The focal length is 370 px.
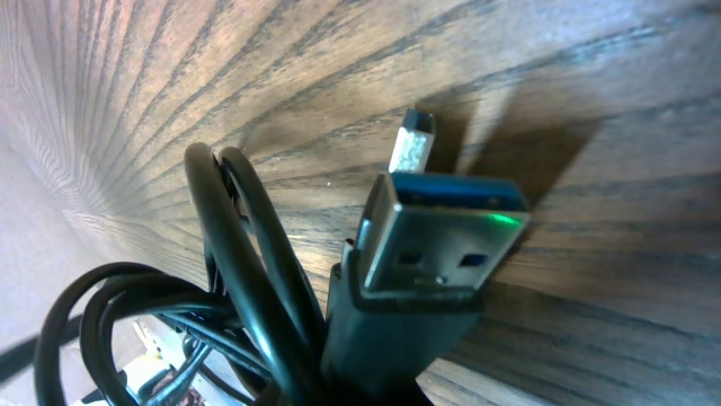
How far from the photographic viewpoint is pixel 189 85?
99mm

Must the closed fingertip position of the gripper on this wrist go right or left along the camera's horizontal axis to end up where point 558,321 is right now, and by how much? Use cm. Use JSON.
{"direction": "right", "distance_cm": 3.2}

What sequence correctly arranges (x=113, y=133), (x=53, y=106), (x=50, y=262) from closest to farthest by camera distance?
(x=113, y=133), (x=53, y=106), (x=50, y=262)

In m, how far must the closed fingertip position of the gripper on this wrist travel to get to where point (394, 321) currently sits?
0.049

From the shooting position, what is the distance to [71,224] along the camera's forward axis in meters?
0.744

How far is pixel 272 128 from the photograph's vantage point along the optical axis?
8.4 cm

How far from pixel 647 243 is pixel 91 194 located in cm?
40.0

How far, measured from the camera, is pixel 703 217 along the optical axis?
0.126ft

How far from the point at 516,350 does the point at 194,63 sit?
9.8 centimetres

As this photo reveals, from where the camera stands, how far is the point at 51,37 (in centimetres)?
16.5

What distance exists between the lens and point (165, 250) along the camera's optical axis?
233 millimetres

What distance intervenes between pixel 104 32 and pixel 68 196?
48.4 cm

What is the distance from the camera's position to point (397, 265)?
48mm

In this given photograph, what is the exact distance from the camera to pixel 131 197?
223 millimetres

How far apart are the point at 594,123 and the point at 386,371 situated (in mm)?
44

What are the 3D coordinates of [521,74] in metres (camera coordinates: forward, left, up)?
(0.043, -0.019, 0.015)

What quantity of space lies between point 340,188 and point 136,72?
3.55 inches

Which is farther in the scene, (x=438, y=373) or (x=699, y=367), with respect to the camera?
(x=438, y=373)

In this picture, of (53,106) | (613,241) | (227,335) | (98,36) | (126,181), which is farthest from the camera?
(53,106)

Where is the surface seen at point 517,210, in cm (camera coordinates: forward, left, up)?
(4.6, -2.0, -0.1)

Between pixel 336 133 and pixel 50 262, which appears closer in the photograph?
pixel 336 133

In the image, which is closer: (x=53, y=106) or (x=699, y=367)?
(x=699, y=367)

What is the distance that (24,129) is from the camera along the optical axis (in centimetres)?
44.0

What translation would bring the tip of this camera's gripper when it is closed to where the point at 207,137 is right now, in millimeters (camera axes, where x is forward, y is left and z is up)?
(13, 44, 54)

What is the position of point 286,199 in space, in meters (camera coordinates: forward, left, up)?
(0.095, 0.018, 0.001)

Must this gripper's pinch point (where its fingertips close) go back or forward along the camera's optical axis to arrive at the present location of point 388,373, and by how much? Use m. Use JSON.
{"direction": "back", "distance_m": 0.038}
